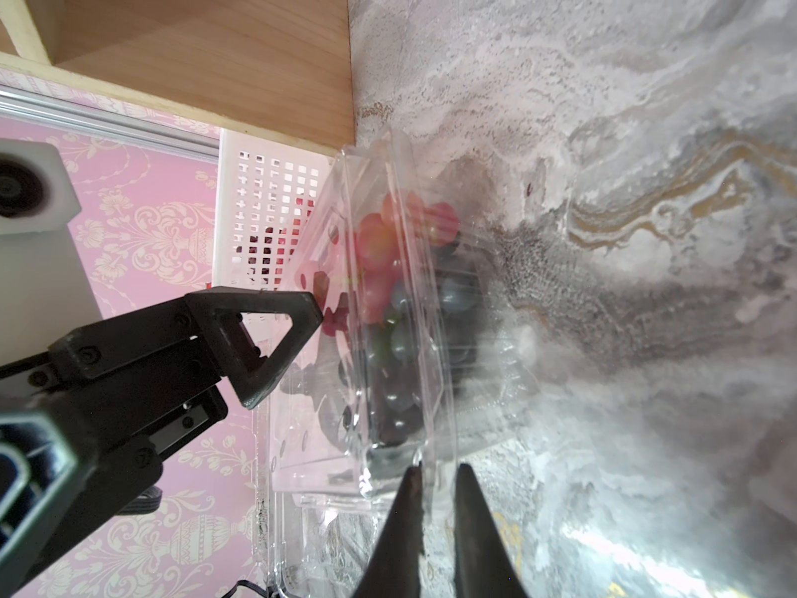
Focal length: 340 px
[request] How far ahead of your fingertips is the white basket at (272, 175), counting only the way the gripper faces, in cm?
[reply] 28.5 cm.
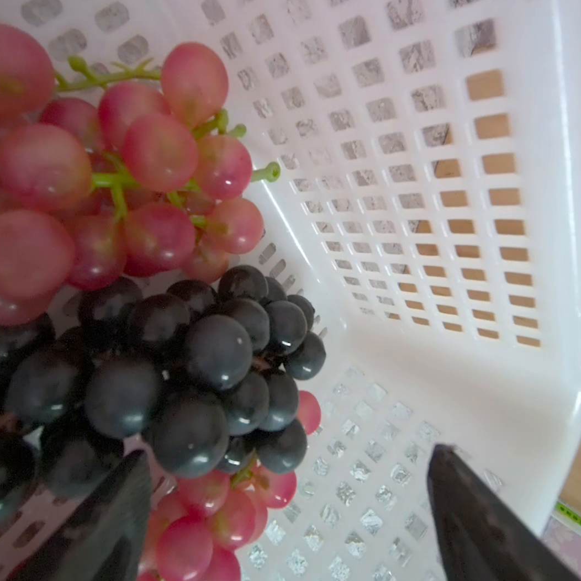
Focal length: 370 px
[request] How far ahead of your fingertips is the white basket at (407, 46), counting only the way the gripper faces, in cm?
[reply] 4.2 cm.
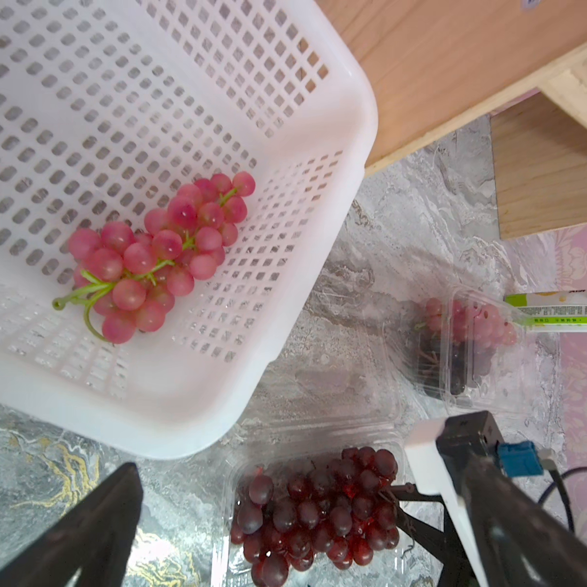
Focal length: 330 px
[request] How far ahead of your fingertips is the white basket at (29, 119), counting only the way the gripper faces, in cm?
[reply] 17.2 cm.
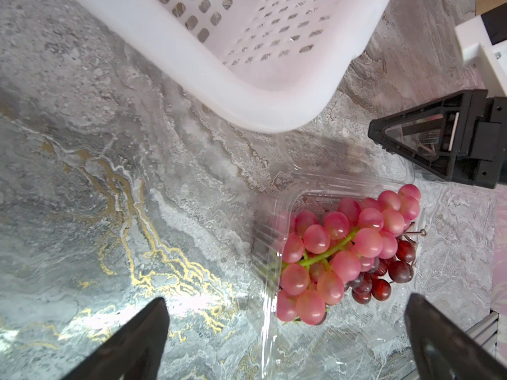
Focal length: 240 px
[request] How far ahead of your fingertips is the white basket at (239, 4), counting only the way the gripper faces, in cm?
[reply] 15.5 cm.
